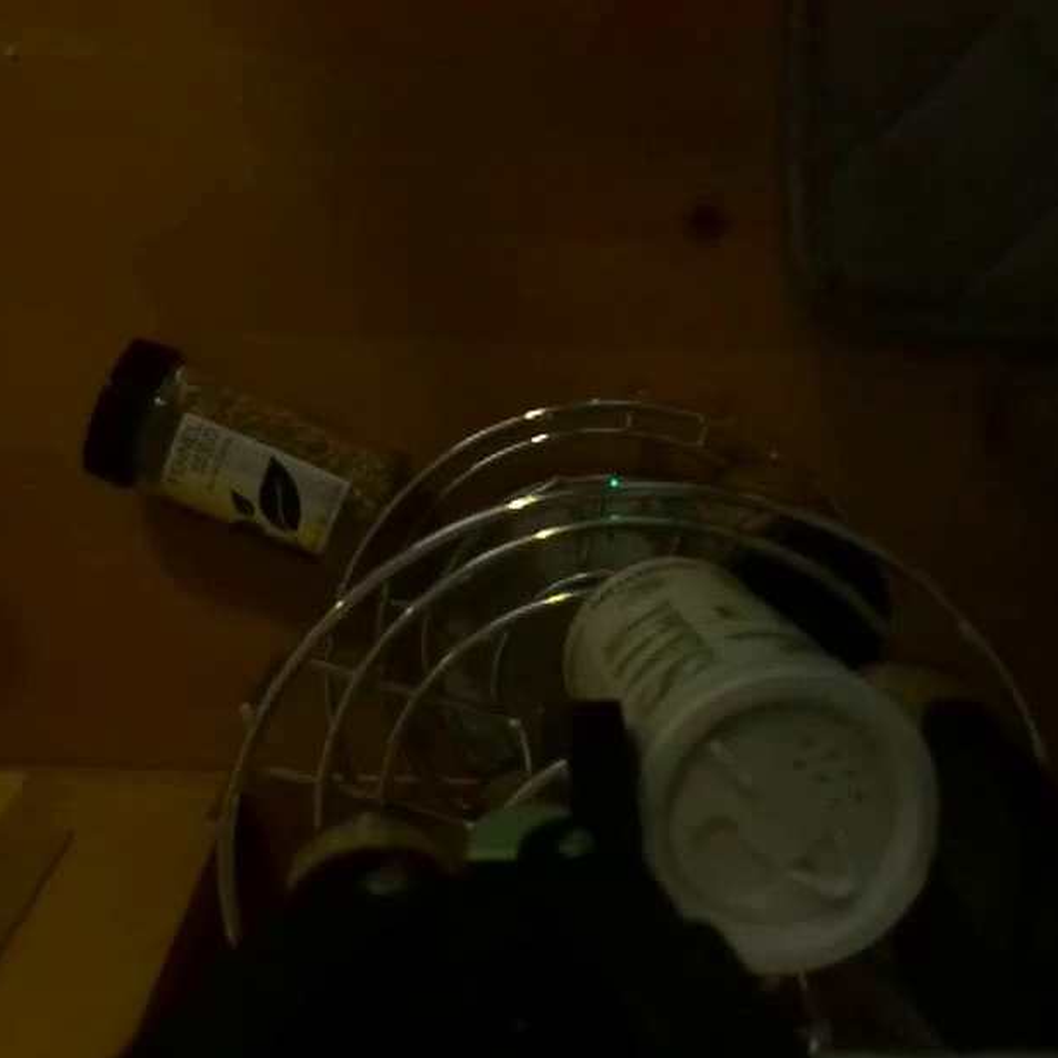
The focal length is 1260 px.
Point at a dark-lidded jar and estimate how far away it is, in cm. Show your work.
Position in the image: (190, 441)
Edges: (100, 396), (371, 527)
Apparent size = √((371 − 100)² + (527 − 396)²) = 301 px
Physical size ≈ 8.6 cm
Distance = focal length × physical size / apparent size = 1260 × 8.6 / 301 = 36.0 cm
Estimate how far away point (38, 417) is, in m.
0.41
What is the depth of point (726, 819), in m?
0.16
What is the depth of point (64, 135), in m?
0.38
